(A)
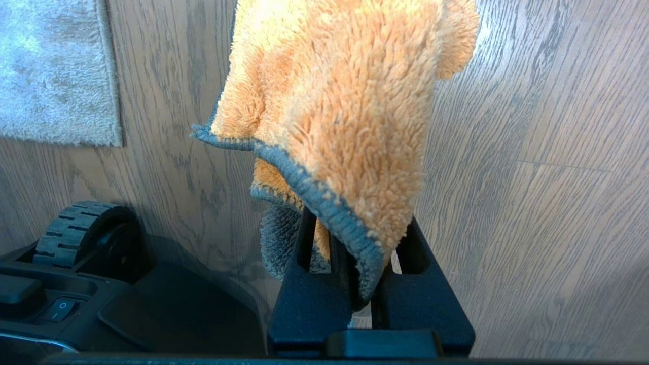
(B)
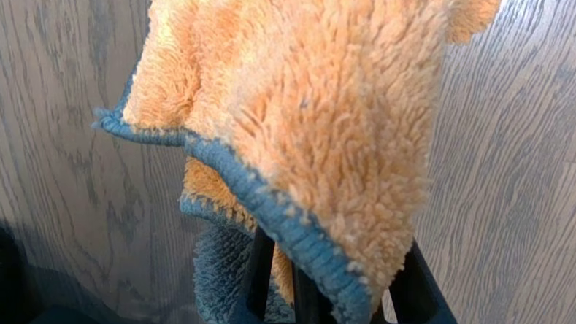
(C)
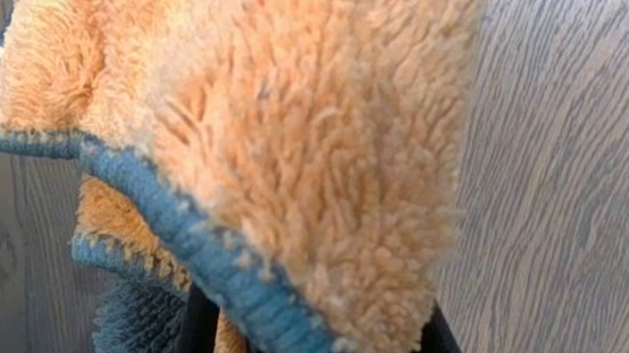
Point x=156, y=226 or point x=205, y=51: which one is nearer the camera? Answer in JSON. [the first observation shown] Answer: {"estimate": "point x=205, y=51"}
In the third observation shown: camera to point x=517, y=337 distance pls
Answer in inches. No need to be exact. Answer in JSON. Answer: {"estimate_in": 19}
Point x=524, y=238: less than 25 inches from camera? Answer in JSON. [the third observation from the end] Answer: {"estimate": true}
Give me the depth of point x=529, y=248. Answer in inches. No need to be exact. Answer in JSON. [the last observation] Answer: {"estimate_in": 18}
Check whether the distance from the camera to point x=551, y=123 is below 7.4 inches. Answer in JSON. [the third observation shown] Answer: {"estimate": false}
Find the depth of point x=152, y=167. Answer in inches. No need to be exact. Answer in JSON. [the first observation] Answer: {"estimate_in": 19}
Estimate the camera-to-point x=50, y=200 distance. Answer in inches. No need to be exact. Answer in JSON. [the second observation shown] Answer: {"estimate_in": 19}
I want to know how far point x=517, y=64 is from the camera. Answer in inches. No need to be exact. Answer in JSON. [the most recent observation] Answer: {"estimate_in": 17}
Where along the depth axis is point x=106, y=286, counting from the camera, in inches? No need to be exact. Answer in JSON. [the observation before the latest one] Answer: {"estimate_in": 20}
